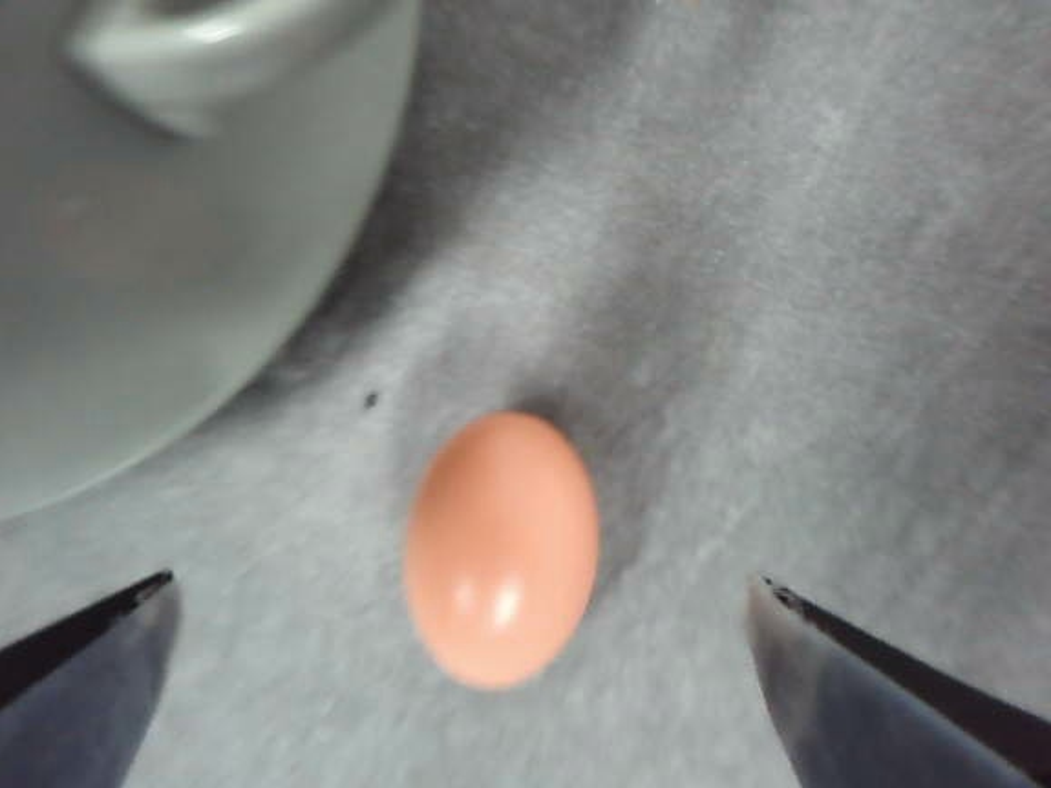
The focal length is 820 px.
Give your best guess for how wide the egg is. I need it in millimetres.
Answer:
42 mm
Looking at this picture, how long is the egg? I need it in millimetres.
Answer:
60 mm
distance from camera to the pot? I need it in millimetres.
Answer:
121 mm
